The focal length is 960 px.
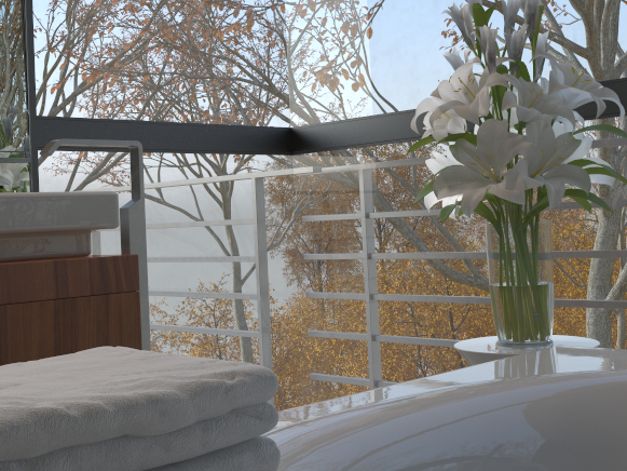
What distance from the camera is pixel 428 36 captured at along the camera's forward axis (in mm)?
5204

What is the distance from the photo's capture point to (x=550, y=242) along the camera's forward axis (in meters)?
2.06

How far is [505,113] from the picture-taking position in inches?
84.8

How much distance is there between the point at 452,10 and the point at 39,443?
1.62 m

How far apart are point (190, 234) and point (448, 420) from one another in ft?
13.6

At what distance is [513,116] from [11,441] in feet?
5.38

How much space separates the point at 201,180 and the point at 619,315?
3532 centimetres

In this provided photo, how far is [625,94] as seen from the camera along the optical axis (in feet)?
7.80

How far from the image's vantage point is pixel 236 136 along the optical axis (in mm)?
3046

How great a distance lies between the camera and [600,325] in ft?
48.1

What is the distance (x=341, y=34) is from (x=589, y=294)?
416 inches

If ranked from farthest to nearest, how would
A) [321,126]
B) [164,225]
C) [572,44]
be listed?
[572,44]
[164,225]
[321,126]

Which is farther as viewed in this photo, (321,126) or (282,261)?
(282,261)

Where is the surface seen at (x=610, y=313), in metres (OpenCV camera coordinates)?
(4.34, 1.14, 14.26)

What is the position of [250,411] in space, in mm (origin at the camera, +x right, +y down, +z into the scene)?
(-57, 157, 872)

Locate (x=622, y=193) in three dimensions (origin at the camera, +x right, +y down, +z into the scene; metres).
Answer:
(4.84, -0.66, 15.15)

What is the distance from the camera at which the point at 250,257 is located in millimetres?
8550

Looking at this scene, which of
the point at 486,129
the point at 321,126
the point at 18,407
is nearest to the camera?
the point at 18,407

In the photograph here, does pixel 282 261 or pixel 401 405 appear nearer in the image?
pixel 401 405

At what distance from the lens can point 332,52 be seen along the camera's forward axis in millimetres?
5775

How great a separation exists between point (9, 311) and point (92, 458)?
1282 millimetres

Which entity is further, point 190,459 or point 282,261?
point 282,261

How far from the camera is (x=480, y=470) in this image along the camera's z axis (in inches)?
52.8
